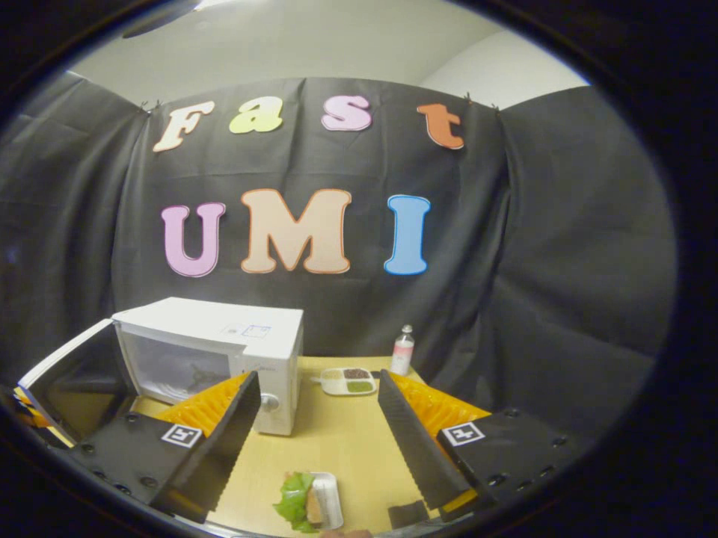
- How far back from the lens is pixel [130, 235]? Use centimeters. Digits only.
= 63.1
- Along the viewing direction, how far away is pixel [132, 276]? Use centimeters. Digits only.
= 64.8
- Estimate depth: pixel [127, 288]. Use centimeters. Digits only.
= 64.3
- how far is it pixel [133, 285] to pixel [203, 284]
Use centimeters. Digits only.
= 36.7
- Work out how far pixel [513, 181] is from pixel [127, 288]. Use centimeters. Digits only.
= 167.1
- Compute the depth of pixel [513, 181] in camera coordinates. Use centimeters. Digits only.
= 76.5
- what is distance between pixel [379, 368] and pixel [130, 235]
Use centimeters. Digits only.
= 113.6
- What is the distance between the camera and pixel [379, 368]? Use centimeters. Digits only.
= 74.2
